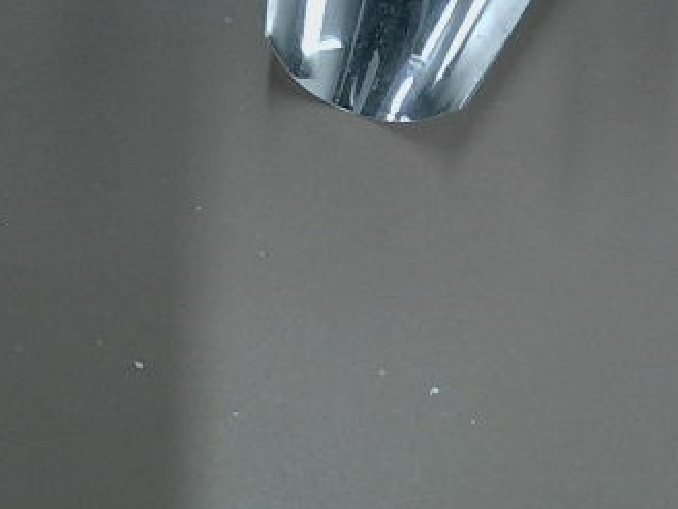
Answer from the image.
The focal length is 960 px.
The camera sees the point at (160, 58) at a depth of 12.6in.
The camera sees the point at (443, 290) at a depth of 12.9in.
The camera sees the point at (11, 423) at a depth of 13.0in.
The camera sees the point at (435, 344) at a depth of 12.9in.
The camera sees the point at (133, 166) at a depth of 12.7in.
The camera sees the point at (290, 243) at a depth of 12.8in.
